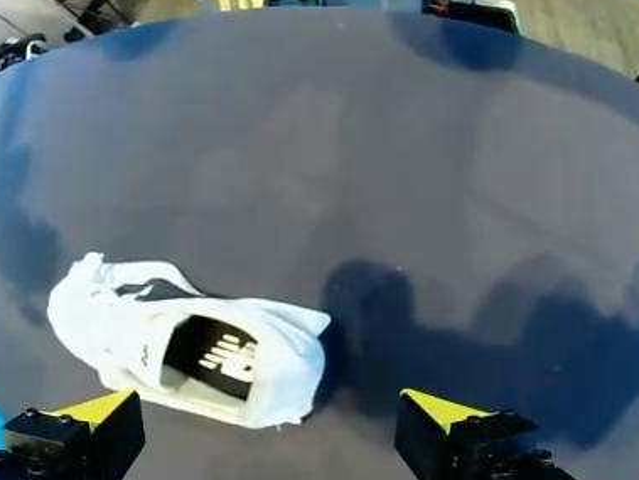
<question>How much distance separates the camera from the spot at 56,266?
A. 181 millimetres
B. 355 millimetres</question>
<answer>B</answer>
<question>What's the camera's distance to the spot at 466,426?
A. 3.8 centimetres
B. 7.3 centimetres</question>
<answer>B</answer>
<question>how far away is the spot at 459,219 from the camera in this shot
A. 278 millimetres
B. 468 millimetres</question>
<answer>A</answer>
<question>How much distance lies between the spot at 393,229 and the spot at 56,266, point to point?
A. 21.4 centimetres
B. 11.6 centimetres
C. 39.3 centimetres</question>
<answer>C</answer>
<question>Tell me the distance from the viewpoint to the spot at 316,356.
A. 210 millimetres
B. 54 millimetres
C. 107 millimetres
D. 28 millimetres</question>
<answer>A</answer>
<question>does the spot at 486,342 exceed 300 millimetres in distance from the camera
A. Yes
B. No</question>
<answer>B</answer>
